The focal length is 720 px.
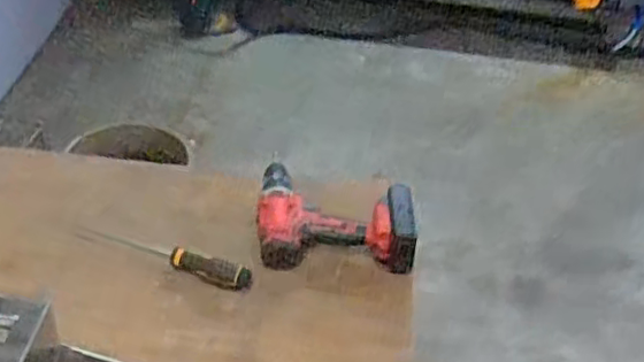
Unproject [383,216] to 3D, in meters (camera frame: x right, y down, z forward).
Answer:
(0.081, 0.048, 0.942)

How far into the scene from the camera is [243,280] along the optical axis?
0.913m

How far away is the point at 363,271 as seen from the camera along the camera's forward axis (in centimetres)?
92.9

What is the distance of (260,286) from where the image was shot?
2.996 ft

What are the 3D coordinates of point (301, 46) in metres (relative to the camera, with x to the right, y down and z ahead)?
(-0.074, -0.499, 2.731)

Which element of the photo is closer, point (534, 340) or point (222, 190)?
point (222, 190)

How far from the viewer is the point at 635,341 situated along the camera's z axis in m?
1.794

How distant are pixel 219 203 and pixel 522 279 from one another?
1143 mm

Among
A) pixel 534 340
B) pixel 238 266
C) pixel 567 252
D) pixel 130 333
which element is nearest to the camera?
pixel 130 333

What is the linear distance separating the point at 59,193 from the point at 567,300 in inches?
53.37

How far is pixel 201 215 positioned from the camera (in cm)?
94.2

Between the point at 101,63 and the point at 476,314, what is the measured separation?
3.794 ft

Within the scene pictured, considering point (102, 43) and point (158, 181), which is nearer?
point (158, 181)

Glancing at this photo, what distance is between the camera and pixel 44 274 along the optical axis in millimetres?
887

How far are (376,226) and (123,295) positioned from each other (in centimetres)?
32.8

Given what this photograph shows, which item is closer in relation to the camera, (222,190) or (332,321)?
(332,321)

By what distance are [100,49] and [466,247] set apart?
114.0cm

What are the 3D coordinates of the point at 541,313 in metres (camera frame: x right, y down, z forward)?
(0.560, 0.340, 1.813)

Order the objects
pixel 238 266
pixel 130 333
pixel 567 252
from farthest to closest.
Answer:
pixel 567 252, pixel 238 266, pixel 130 333

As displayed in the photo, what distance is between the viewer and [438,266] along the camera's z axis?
193.2 centimetres

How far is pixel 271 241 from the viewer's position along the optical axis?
35.97 inches

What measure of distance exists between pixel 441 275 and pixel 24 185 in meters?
1.174

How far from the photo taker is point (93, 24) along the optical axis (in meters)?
1.781
